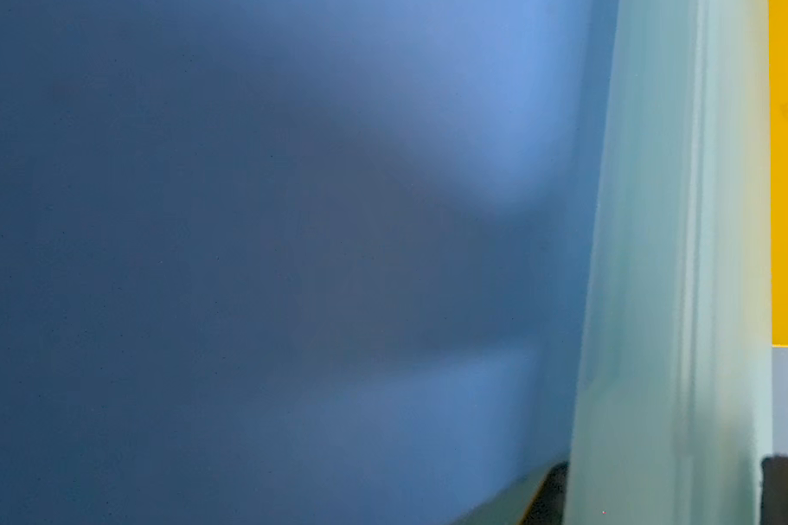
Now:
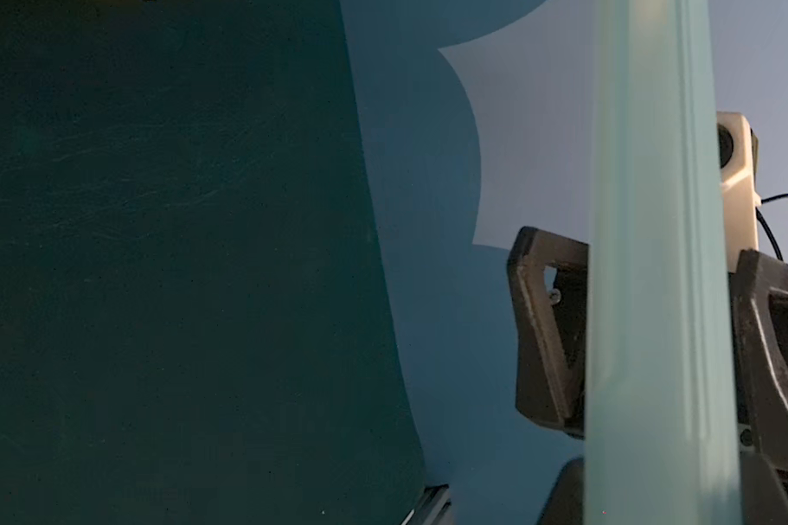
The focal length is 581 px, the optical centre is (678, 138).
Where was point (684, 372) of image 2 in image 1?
moved
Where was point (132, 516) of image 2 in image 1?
out of view
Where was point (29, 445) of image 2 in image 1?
out of view
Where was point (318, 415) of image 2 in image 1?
out of view
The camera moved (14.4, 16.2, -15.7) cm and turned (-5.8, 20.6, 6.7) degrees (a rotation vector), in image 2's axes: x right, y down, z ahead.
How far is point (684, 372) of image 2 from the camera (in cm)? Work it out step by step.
Same point in image 1: it moved, so can't triangulate
Depth by eye ≈ 8.3 cm
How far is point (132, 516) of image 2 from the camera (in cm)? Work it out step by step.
Same point in image 1: out of view, so can't triangulate
Depth by eye ≈ 30.4 cm
